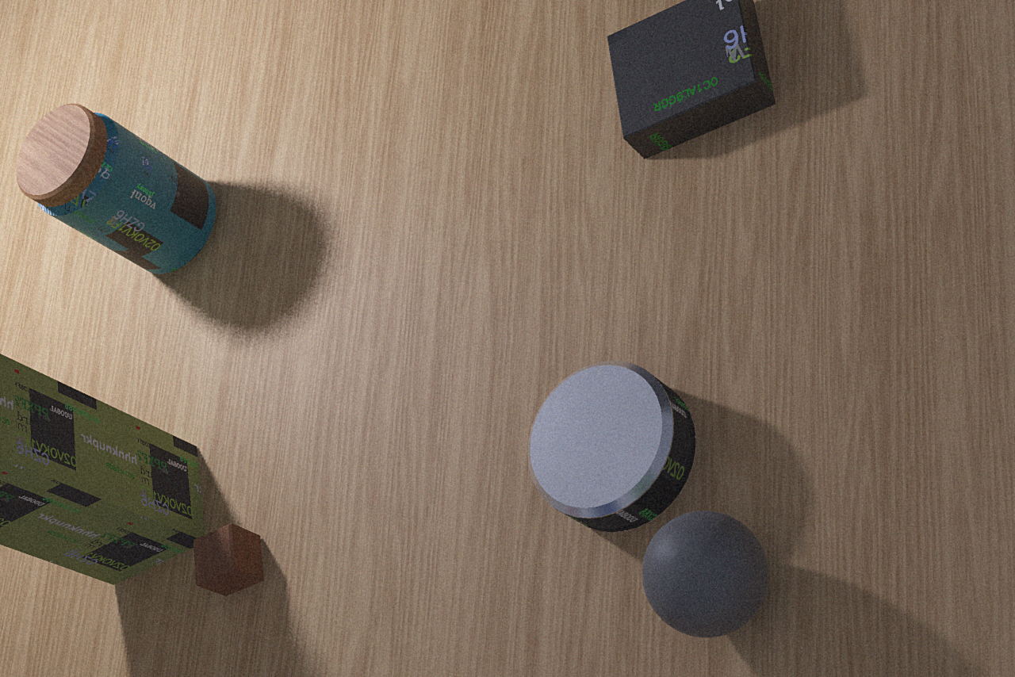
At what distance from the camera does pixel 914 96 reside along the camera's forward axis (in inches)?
34.60

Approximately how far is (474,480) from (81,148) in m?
0.330

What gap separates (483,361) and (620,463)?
14.5cm

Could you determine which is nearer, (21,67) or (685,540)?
(685,540)

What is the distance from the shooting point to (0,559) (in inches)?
44.19

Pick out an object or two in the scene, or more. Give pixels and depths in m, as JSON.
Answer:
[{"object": "ball", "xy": [705, 574], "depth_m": 0.777}, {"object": "can", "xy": [611, 446], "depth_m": 0.856}]

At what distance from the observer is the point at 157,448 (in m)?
1.026

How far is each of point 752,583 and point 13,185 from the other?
0.722 meters

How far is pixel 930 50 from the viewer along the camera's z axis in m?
0.884

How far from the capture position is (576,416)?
875 mm

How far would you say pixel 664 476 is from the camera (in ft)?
2.769

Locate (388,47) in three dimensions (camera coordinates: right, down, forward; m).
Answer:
(-0.078, -0.191, 1.106)

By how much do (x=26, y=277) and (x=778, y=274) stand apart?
1.945 feet

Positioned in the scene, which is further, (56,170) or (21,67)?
(21,67)

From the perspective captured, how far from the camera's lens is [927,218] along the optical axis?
84.9 centimetres

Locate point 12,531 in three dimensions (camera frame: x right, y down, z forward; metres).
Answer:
(-0.285, 0.111, 0.973)

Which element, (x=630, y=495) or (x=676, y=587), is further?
(x=630, y=495)

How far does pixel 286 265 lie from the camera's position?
1081 mm
